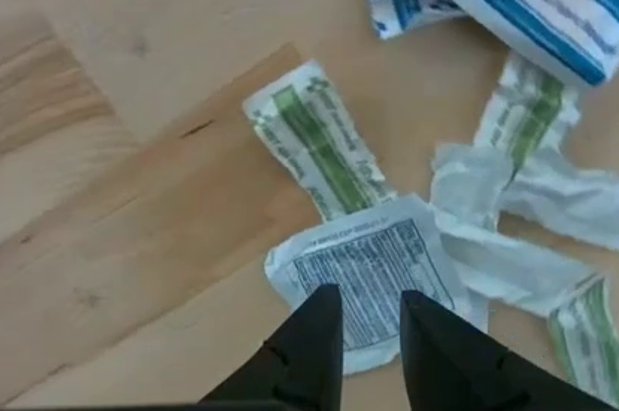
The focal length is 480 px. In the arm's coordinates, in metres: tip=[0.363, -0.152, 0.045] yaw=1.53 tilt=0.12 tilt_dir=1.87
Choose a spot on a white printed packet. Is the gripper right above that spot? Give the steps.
White printed packet: pixel (373, 252)
Where the gripper would land: (356, 260)
Gap right in the picture ≈ 0.005 m
Gap up in the picture ≈ 0.002 m
Picture right, in the arm's axes = (cos(yaw), sin(yaw)) = (cos(1.53), sin(1.53)) = (0.041, 0.999)
Picture up, in the arm's axes = (-sin(yaw), cos(yaw)) = (-0.999, 0.041)
Move = gap right * picture right + gap up * picture up = 0.005 * (0.041, 0.999) + 0.002 * (-0.999, 0.041) = (-0.002, 0.005) m
New position = tip + move = (0.363, -0.152) + (-0.002, 0.005) = (0.361, -0.147) m
Length of the move = sqrt((-0.002)^2 + 0.005^2) = 0.005 m
Lined up (within 0.02 m)? 0.005 < 0.02, so yes
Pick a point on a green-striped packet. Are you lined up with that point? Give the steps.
Green-striped packet: pixel (296, 113)
Where the gripper would land: (356, 260)
Gap right in the picture ≈ -0.016 m
Gap up in the picture ≈ 0.040 m
Picture right, in the arm's axes = (cos(yaw), sin(yaw)) = (cos(1.53), sin(1.53)) = (0.041, 0.999)
Picture up, in the arm's axes = (-sin(yaw), cos(yaw)) = (-0.999, 0.041)
Move = gap right * picture right + gap up * picture up = -0.016 * (0.041, 0.999) + 0.040 * (-0.999, 0.041) = (-0.041, -0.014) m
New position = tip + move = (0.363, -0.152) + (-0.041, -0.014) = (0.322, -0.166) m
Length of the move = sqrt((-0.041)^2 + (-0.014)^2) = 0.043 m
Lined up (within 0.02 m)? 0.043 >= 0.02, so no
